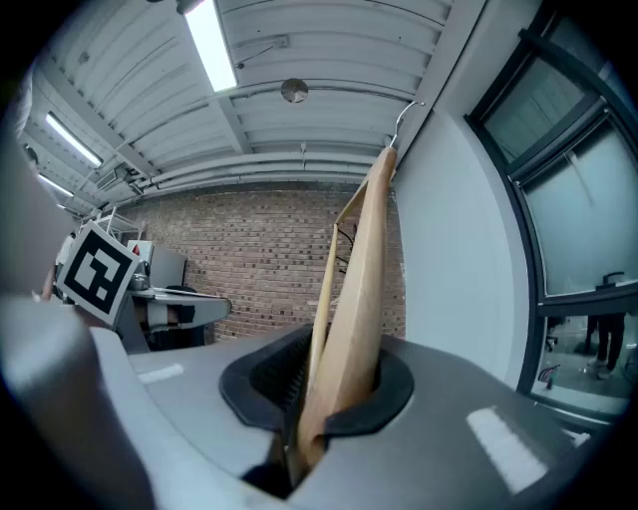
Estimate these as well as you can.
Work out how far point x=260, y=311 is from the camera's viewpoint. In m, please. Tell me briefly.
The depth of point x=260, y=311 is 1.41 m.

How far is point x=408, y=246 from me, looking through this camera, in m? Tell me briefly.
Seen from the camera, point x=408, y=246 lies at a depth of 1.46 m.

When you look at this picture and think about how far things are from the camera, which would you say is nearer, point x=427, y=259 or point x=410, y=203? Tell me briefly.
Between point x=410, y=203 and point x=427, y=259, the nearer to the camera turns out to be point x=427, y=259.

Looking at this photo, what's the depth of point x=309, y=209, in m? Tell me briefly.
In camera coordinates, point x=309, y=209 has a depth of 1.66 m.

